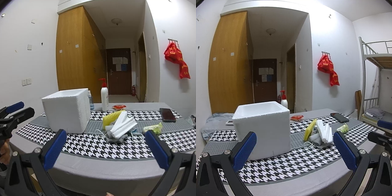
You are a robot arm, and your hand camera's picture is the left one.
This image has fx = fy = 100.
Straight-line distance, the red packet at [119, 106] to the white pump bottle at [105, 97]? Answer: 4.3 inches.
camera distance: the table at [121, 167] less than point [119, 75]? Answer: Yes.
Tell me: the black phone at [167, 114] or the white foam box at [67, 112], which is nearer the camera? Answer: The white foam box.
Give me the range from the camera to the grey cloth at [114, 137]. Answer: 12.2 inches.
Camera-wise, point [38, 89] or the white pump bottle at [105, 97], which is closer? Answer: The white pump bottle at [105, 97].
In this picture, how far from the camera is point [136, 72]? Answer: 132.9 inches.
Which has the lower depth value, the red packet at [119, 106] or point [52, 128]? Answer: Point [52, 128].
